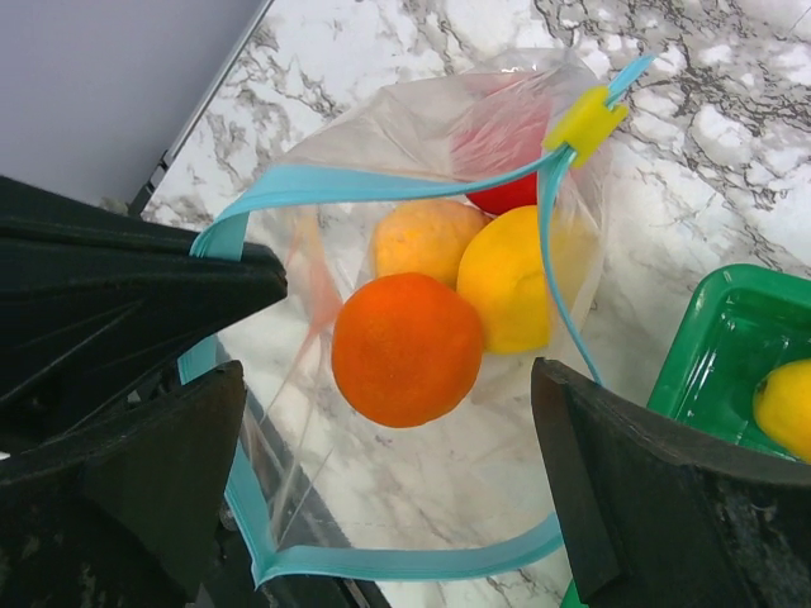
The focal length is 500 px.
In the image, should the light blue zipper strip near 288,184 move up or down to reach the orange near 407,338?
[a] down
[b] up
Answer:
a
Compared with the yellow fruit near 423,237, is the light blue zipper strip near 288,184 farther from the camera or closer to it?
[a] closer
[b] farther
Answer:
a
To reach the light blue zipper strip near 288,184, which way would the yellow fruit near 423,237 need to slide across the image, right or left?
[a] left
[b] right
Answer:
a
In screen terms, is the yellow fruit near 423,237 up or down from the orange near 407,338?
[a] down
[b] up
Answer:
b
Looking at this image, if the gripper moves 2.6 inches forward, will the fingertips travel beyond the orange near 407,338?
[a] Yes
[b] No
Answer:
a
